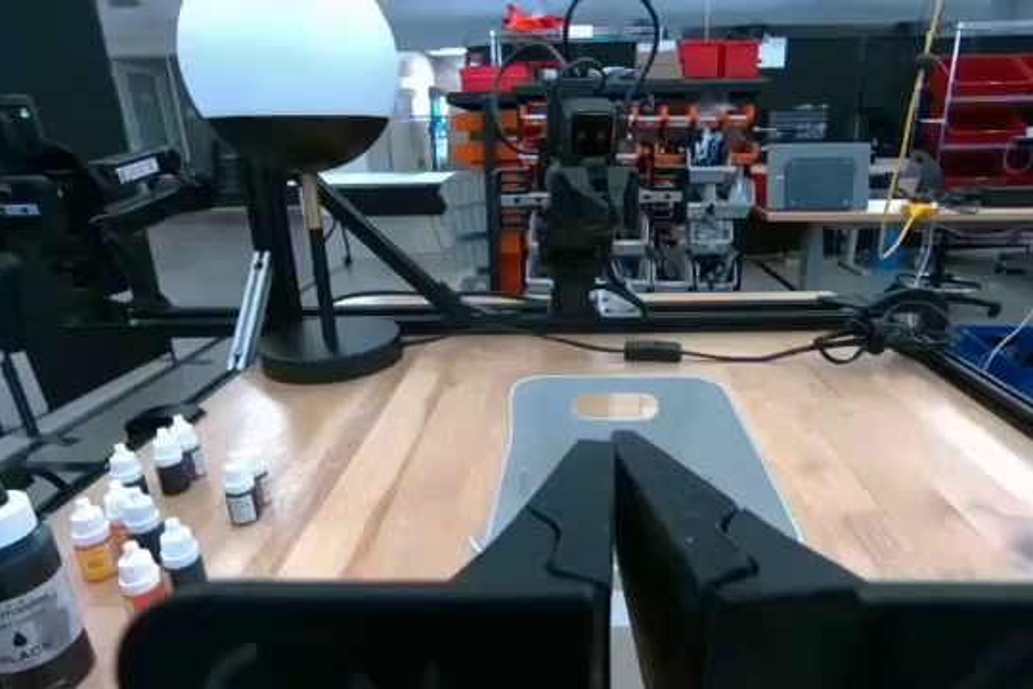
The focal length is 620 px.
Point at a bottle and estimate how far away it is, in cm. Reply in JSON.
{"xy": [90, 527], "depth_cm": 35.0}
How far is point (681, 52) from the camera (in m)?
2.060
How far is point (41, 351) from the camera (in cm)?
237.5
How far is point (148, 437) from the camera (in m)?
0.530
